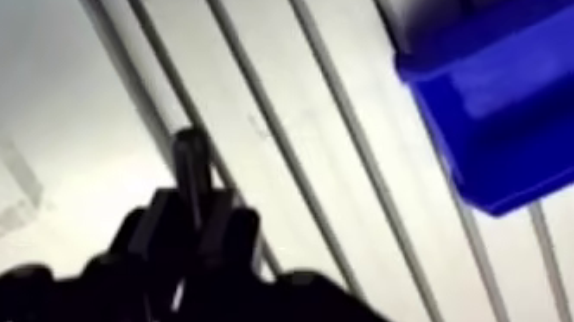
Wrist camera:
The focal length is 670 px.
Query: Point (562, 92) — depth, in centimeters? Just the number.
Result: 41.5
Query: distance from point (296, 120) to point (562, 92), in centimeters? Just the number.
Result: 18.2
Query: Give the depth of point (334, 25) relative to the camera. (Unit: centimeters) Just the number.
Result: 42.0
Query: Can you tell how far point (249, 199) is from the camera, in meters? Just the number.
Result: 0.482
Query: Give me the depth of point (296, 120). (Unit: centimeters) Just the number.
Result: 45.2
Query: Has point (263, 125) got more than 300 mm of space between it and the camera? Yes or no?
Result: Yes
